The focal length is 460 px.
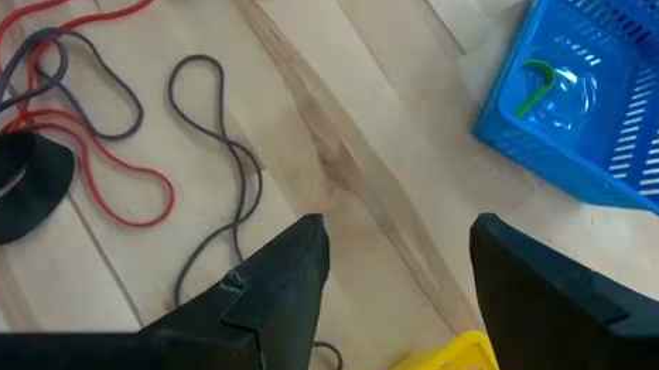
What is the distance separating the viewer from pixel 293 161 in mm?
249

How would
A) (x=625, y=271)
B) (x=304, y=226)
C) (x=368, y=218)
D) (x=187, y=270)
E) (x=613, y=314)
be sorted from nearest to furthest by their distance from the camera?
(x=613, y=314) → (x=304, y=226) → (x=187, y=270) → (x=368, y=218) → (x=625, y=271)

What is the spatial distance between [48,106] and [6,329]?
0.10 metres

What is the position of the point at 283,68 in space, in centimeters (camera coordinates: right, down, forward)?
(-2.5, -6.6, 25.8)

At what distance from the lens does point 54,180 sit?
0.22 meters

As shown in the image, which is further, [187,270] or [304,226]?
[187,270]

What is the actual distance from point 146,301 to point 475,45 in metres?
0.24

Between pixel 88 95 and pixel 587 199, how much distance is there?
0.922 feet

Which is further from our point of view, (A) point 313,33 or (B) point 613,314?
(A) point 313,33

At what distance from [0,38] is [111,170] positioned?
3.39 inches

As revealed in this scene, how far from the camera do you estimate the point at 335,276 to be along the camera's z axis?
0.24 metres

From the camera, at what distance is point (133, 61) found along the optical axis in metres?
0.24

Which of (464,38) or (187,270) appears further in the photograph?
(464,38)

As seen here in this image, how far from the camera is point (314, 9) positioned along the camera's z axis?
0.27m

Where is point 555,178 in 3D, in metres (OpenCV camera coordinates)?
(0.131, -0.004, 0.258)

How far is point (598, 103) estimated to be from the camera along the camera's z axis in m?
0.29

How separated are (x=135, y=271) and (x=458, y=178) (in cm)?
17.7

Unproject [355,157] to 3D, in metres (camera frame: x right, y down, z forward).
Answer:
(0.015, -0.016, 0.255)

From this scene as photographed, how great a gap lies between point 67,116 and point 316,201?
0.424 feet

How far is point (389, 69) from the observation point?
0.27 meters

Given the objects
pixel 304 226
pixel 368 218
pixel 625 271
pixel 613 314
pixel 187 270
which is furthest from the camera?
pixel 625 271

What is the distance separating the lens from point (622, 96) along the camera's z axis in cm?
29.2

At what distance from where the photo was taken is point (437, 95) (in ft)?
0.89
